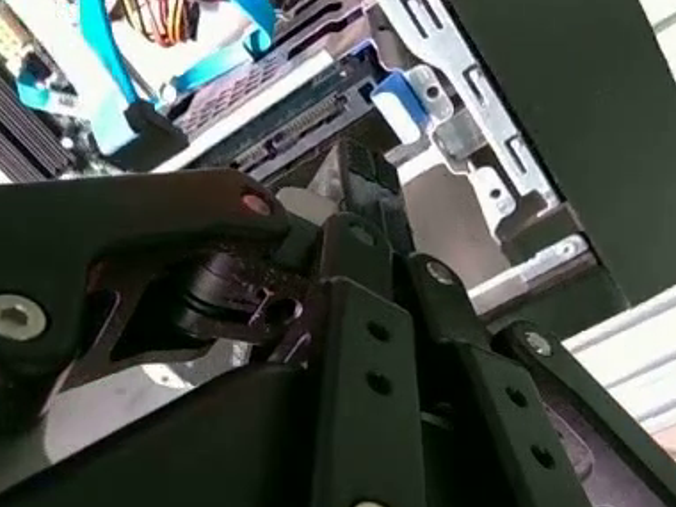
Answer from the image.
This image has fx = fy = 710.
Who's closer to the camera, the point at (673, 347) or the point at (322, 24)?
the point at (322, 24)
depth from camera for the point at (210, 408)
7.9 cm
What's the range from the camera to the point at (395, 146)?
20.0 cm
Between the point at (292, 290) and the point at (347, 360), what's closest to the camera?
the point at (347, 360)
What's the camera's distance to the point at (241, 212)?
11.2 cm
What is the true 3D distance from the point at (210, 408) to the point at (673, 347)?
42.2 cm
